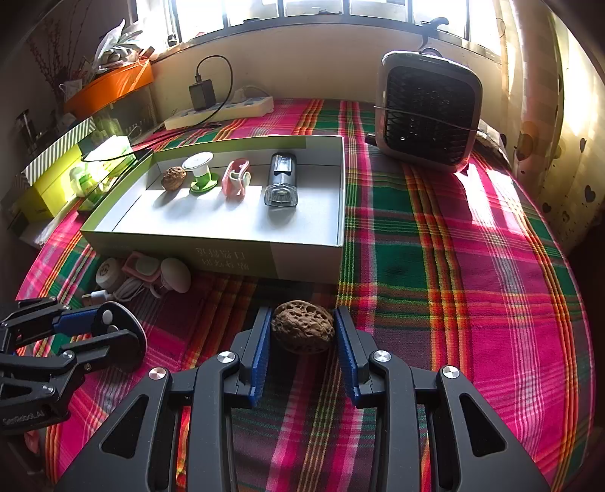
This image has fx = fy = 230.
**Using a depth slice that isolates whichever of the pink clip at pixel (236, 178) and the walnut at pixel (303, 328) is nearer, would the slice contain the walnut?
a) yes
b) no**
a

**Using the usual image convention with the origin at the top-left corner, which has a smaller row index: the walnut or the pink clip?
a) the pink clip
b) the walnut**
a

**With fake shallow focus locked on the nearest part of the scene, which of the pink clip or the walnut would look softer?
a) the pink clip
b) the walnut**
a

